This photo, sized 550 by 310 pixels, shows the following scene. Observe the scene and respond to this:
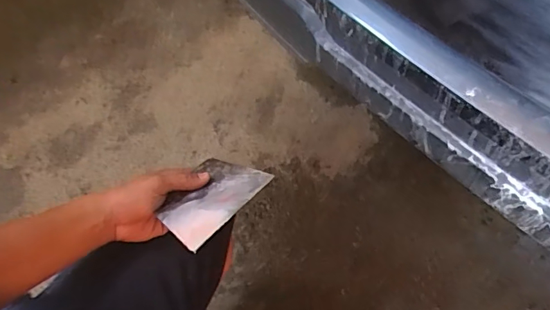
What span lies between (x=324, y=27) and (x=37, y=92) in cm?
90.9

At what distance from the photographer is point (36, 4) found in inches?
56.83

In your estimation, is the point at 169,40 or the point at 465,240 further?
the point at 169,40

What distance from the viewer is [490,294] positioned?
3.057 ft

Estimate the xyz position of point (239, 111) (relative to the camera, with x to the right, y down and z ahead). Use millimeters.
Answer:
(-91, -110, 1183)

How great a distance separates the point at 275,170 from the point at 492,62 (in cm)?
71.2

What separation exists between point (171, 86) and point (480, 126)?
2.998 ft

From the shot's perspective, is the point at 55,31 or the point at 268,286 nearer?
the point at 268,286

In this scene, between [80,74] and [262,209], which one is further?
[80,74]

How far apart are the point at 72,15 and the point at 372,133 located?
96.2 cm

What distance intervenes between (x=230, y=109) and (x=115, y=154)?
0.301m

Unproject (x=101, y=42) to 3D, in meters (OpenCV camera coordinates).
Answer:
(-0.493, -0.320, 1.316)

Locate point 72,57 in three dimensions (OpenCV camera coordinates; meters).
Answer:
(-0.549, -0.264, 1.257)

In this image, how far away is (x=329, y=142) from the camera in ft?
3.654

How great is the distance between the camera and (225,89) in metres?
1.215

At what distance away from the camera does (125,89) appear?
1200 mm

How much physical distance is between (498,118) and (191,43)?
98.7cm

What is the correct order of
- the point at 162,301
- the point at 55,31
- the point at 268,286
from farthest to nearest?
1. the point at 55,31
2. the point at 268,286
3. the point at 162,301

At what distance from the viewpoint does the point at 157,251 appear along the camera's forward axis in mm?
607

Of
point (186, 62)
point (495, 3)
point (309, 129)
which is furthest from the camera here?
point (186, 62)

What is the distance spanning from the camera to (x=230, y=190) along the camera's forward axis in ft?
1.927

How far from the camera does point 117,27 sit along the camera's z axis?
1317 mm

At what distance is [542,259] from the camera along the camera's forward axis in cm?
96.7
